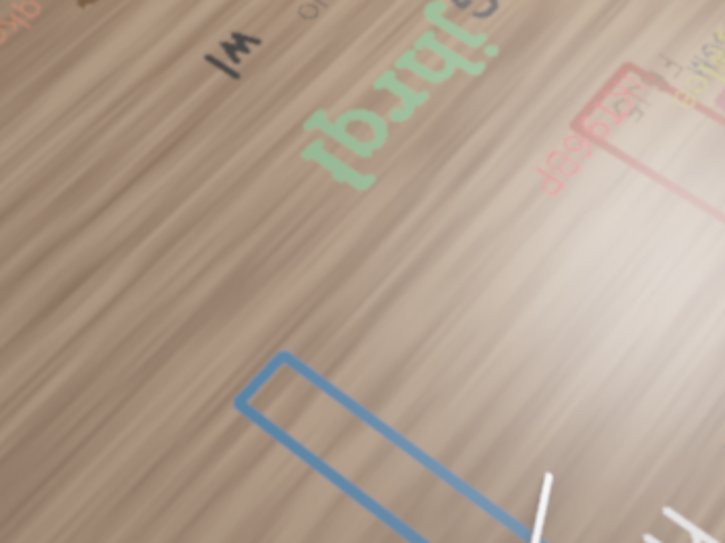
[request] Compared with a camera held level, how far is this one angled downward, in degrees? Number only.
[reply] 59
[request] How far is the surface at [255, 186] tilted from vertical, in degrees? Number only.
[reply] 90
